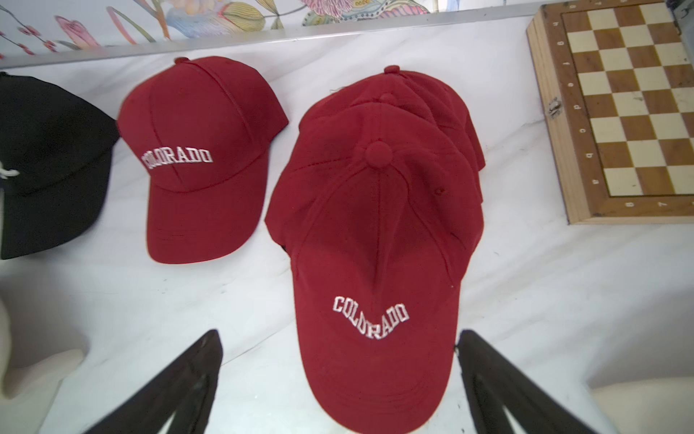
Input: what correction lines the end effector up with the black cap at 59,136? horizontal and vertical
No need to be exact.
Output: I'd say 0.35 m to the left and 0.03 m up.
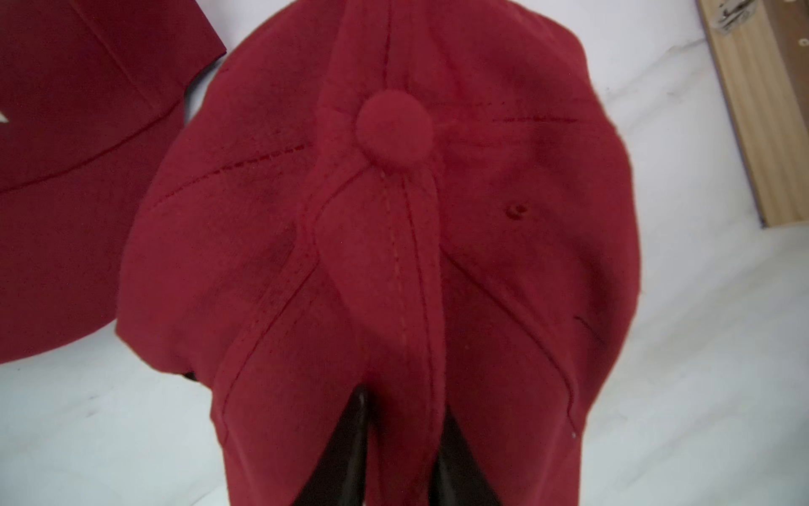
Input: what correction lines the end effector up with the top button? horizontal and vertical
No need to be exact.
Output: I'd say 0.00 m to the left and 0.08 m up.
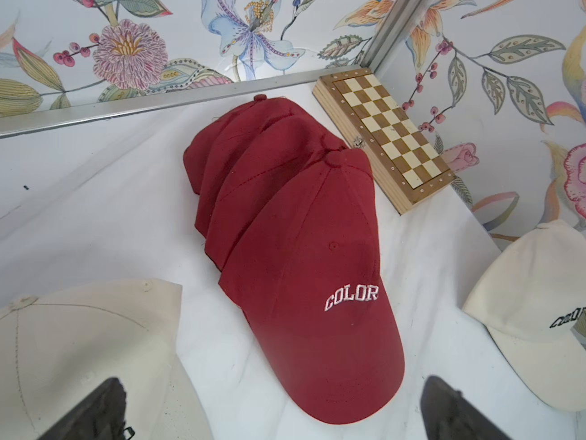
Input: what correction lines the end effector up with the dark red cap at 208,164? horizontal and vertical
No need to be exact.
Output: I'd say 0.07 m to the left and 0.00 m up.
